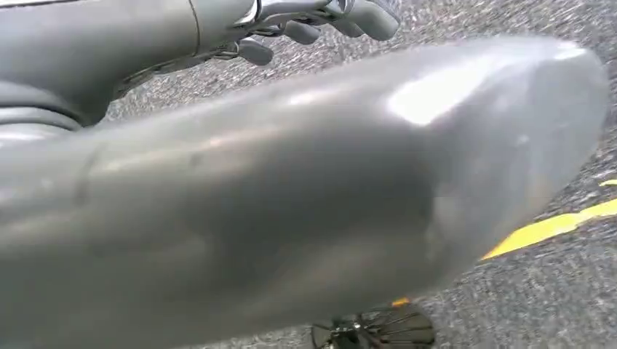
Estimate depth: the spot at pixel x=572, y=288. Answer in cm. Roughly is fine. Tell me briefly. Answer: Around 42 centimetres.
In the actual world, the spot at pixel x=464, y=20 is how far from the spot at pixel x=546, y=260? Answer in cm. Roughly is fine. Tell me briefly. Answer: About 39 centimetres, straight-line.
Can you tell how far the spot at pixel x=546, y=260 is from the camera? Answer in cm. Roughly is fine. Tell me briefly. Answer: 43 centimetres from the camera.
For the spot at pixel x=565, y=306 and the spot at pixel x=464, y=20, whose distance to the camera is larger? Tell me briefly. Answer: It would be the spot at pixel x=464, y=20.
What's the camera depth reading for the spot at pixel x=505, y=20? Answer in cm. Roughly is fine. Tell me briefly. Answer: I'd say 48 centimetres.
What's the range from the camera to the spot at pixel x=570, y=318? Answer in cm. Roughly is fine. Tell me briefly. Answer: Roughly 41 centimetres.
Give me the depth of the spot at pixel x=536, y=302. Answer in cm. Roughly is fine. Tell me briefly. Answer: Looks like 42 centimetres.
